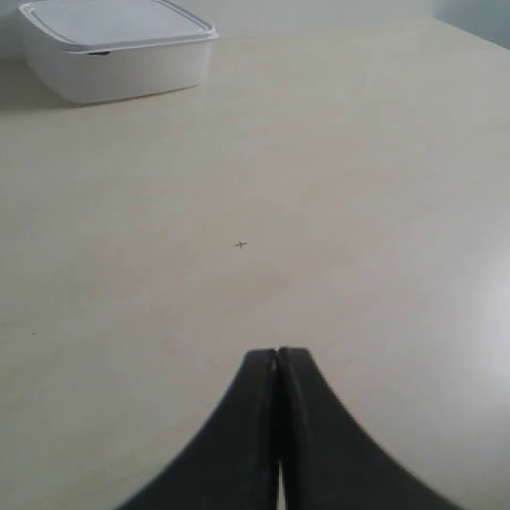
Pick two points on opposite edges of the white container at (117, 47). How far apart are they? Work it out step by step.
Physical size ≈ 19.0 cm
Opposite edges: (26, 51), (210, 51)
Size in pixels = 210 - 26 = 184 px
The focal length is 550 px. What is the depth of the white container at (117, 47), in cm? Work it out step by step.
Depth = focal length × physical size / size in pixels = 550 × 19.0 / 184 = 56.8 cm
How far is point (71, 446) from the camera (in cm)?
27.6
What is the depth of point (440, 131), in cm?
64.4
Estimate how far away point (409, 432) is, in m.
0.314
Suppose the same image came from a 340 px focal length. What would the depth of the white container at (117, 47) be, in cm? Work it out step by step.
Depth = focal length × physical size / size in pixels = 340 × 19.0 / 184 = 35.1 cm
